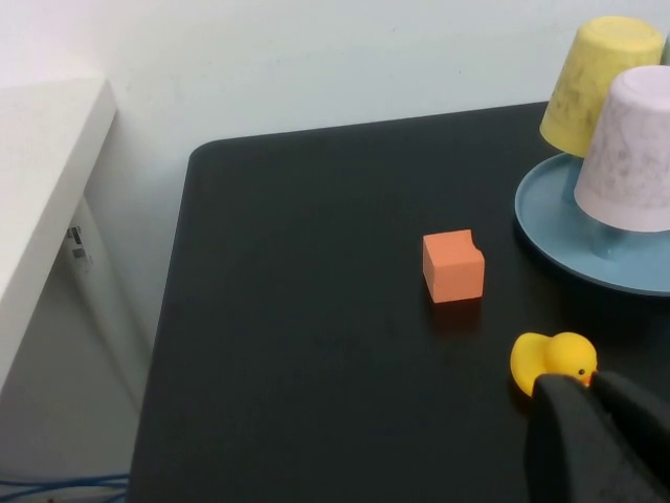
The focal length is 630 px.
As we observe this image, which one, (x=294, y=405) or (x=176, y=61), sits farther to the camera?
(x=176, y=61)

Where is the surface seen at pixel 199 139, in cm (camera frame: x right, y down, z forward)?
(-15.8, -13.5, 73.0)

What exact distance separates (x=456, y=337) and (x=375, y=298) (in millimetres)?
73

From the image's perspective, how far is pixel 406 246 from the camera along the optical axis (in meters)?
0.545

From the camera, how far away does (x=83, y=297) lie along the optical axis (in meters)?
0.783

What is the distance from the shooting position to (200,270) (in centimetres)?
54.0

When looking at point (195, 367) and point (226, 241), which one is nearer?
point (195, 367)

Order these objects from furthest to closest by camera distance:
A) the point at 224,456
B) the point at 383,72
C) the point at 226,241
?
the point at 383,72
the point at 226,241
the point at 224,456

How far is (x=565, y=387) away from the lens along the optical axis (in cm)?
10.6

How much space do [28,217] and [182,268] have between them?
124mm

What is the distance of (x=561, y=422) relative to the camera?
0.313 ft

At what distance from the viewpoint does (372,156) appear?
0.665 metres

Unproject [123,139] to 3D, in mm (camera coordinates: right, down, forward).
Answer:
(-243, -133, 725)

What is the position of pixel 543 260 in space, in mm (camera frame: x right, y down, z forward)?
(167, 2, 518)

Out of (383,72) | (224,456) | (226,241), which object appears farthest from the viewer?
(383,72)

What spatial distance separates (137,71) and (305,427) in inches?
17.66

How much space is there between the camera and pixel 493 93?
0.715m

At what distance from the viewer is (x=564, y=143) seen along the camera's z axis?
0.515 meters

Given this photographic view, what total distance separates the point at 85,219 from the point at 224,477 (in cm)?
42.7

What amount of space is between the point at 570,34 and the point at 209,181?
40.8 cm

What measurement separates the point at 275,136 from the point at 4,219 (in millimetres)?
312

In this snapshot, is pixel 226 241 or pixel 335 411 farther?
pixel 226 241

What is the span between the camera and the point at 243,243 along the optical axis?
1.855 feet
